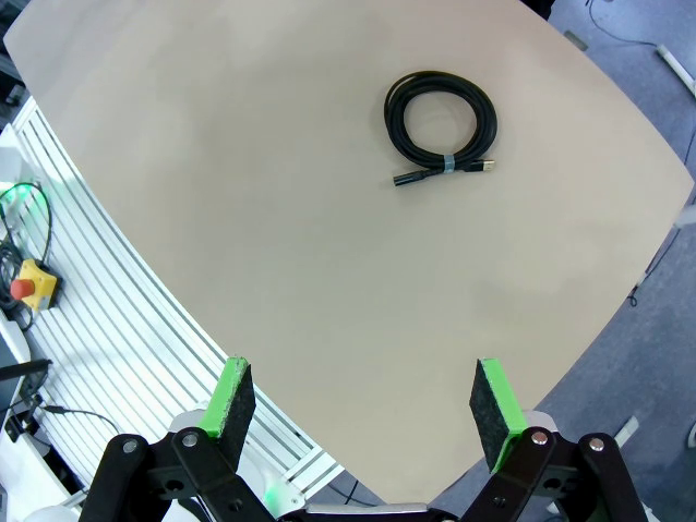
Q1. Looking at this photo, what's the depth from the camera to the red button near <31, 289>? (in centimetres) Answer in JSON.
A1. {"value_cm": 56.4}

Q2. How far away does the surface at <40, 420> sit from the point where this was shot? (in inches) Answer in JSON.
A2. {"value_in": 25.2}

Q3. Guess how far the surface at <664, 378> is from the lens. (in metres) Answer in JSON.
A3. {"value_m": 1.181}

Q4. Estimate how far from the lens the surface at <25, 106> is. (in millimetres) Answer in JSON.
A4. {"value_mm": 674}

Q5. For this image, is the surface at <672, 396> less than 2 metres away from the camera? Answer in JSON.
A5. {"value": true}

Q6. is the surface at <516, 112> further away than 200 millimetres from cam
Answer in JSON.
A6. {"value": true}

